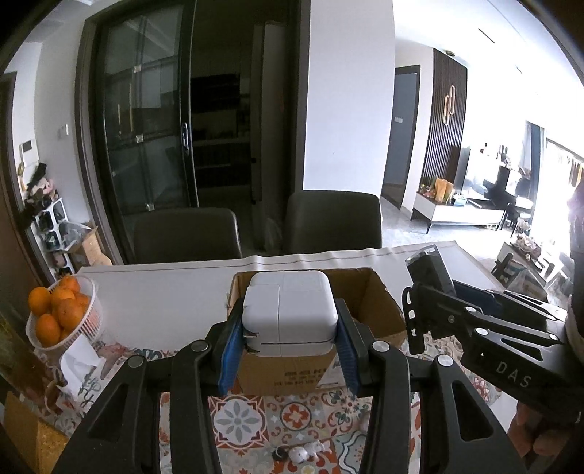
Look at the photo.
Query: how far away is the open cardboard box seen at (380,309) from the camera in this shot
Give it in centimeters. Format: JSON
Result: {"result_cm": 33.3}
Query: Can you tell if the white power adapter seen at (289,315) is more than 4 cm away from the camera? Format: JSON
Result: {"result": true}
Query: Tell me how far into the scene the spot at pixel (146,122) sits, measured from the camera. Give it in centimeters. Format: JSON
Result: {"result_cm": 106.1}
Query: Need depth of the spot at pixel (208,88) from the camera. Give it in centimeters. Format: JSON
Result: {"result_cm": 231.3}
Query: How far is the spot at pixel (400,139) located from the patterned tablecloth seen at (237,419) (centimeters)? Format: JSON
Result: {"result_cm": 386.1}
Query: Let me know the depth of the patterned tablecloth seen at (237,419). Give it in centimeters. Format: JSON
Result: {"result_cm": 27.1}
